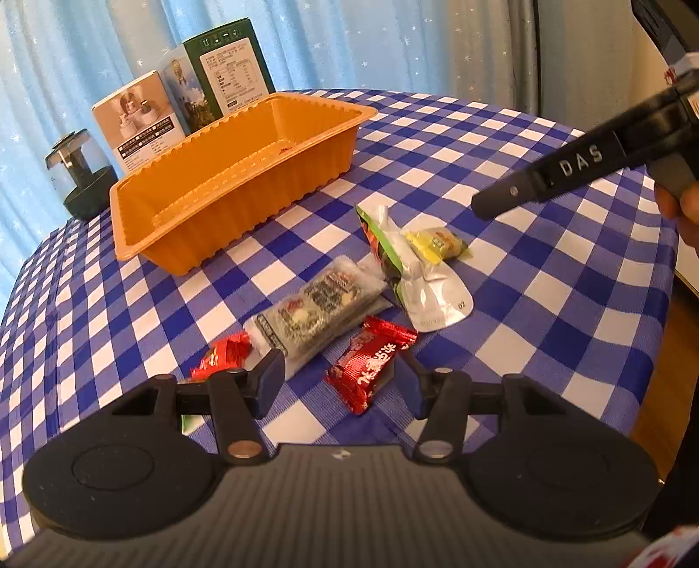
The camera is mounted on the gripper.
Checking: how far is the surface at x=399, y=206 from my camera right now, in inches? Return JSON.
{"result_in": 11.0}
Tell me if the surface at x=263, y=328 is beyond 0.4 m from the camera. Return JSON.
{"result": false}
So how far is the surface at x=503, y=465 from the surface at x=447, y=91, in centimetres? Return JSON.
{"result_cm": 128.0}
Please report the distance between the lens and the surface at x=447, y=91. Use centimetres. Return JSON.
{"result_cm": 103.6}
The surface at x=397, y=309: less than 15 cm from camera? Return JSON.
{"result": false}
